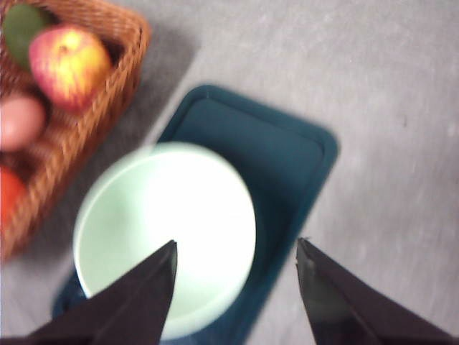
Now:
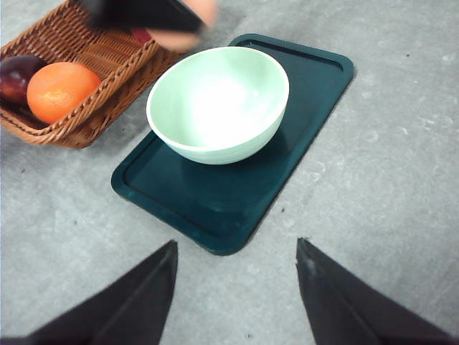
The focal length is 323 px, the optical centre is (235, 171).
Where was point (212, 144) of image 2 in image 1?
hidden
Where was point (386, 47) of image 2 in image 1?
[378, 111]
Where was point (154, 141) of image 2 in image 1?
hidden
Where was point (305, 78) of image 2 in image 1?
[277, 161]
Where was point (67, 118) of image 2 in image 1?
out of view
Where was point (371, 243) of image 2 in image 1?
out of view
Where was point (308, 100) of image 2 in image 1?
[280, 197]
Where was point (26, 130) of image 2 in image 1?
out of view
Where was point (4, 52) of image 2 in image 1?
out of view
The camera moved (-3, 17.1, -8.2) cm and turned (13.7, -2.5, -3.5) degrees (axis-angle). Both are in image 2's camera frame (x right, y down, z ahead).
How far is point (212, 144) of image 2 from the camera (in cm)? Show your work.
In image 1: hidden, so can't triangulate
Estimated depth ≈ 33.7 cm
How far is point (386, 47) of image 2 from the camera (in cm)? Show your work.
In image 1: (378, 111)
Lens distortion: small
Corrected for the turn = (378, 111) rotated by (-13.7, 2.5, 3.5) degrees = (394, 198)
Disparity in y = 198 - 47 = 151 px
Pixels from centre = 198 - 171 = 27 px
Depth = (focal length × move down - pixels from centre × move ahead) / disparity = (323 × 17.1 - 27 × (-8.2)) / 151 = (5523.3 - (-221.4)) / 151 = 5744.7 / 151 = 38.0 cm
